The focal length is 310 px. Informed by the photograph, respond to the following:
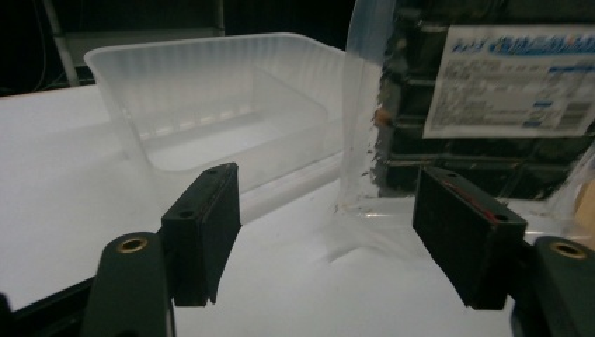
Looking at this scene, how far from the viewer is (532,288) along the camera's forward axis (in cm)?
6.1

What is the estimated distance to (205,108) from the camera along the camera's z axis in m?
0.348

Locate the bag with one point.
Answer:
(491,91)

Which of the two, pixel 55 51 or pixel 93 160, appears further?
pixel 55 51

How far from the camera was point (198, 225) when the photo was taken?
0.067 metres

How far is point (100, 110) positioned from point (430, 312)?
1.271 feet

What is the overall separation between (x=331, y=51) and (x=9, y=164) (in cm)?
33.0

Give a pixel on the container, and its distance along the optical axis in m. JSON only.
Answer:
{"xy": [211, 106], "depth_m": 0.351}

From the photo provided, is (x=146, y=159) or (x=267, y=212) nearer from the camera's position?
(x=146, y=159)

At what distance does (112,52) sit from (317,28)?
1.472m

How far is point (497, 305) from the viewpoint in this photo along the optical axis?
7.2cm

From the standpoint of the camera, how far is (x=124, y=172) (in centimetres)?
27.5

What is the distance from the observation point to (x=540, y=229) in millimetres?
284

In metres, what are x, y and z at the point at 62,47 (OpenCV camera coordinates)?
(-1.016, -0.526, 1.304)

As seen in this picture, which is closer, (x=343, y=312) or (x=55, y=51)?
(x=343, y=312)

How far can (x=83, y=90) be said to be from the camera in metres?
0.378

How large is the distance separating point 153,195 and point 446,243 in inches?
9.26

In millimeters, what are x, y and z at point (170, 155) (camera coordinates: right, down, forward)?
(-127, -14, 303)

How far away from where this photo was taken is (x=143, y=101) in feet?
0.994
